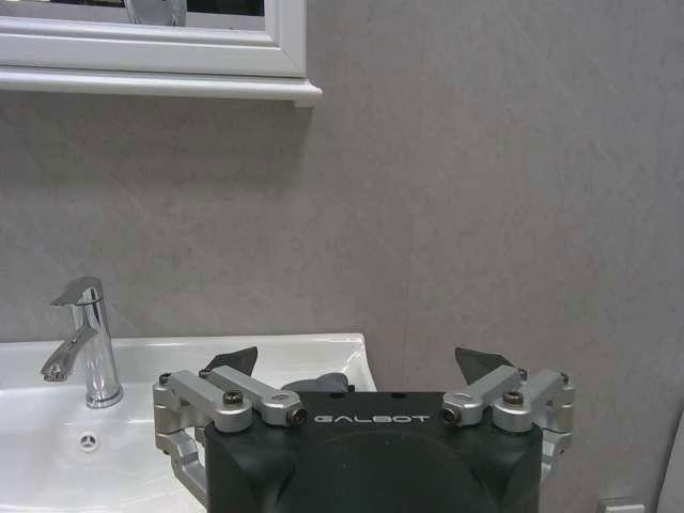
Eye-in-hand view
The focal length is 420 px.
Prompt: Estimate the distance from the camera to the surface at x=22, y=119. Use cm.
Response: 57.5 cm

Prompt: Which is the more distant of the surface at x=532, y=352 and the surface at x=26, y=393?
Response: the surface at x=532, y=352

Prompt: Distance of the surface at x=331, y=46 from the lens? Use cm.
Response: 60.1 cm

Prompt: What's the range from the camera to the surface at x=425, y=97? Use cm.
Response: 63.7 cm

Prompt: Could you estimate how far the surface at x=253, y=312 is from the camera? Use cm.
Response: 69.3 cm

Prompt: Is it more than 100 cm from the camera to the surface at x=25, y=420?
Response: no

